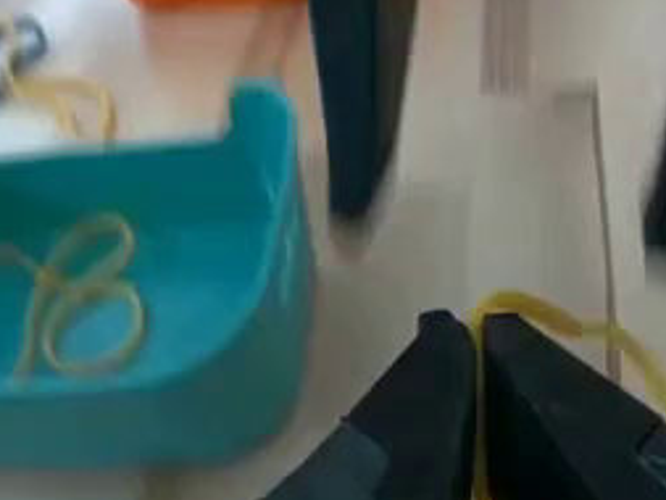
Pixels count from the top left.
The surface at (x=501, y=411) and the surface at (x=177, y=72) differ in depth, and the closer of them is the surface at (x=501, y=411).
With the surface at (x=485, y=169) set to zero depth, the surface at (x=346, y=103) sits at -6.3 inches.
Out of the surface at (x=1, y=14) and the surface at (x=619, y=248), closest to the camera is the surface at (x=619, y=248).
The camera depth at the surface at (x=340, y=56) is 5.1 inches.
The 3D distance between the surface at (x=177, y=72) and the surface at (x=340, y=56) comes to 9.8 inches.
